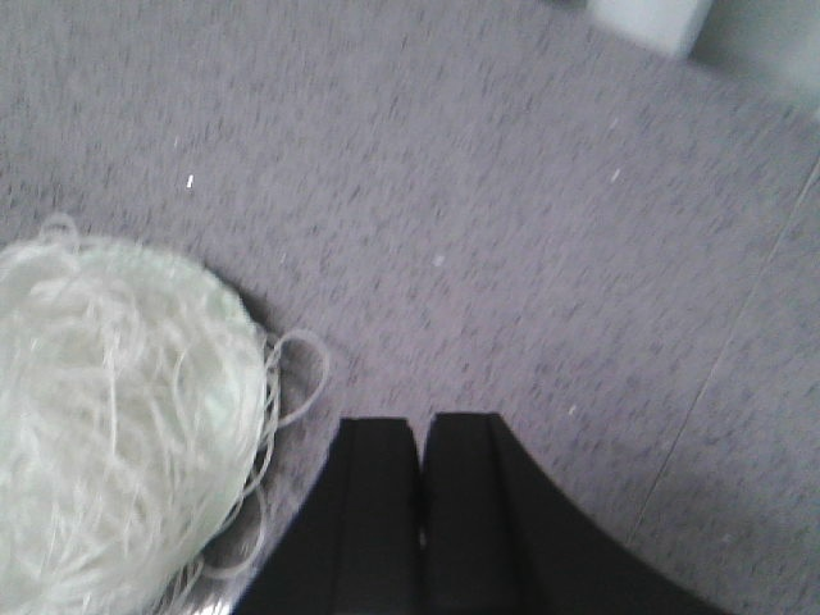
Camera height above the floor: 13.0 in
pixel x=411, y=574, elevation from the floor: 9.9 in
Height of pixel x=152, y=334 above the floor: 2.1 in
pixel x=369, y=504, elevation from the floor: 9.5 in
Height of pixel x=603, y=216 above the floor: 0.0 in
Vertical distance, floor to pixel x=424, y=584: 9.8 in
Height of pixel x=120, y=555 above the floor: 2.4 in
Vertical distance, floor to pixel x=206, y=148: 0.0 in
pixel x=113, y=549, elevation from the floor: 2.5 in
